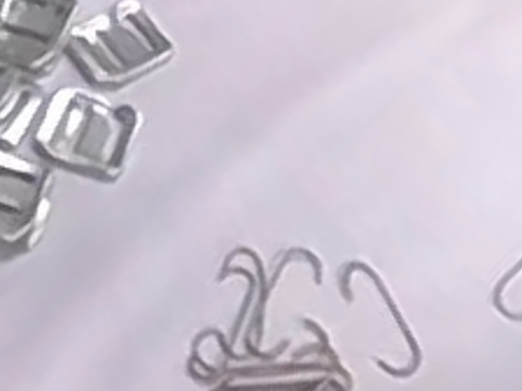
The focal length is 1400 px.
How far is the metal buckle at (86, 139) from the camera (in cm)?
52.2
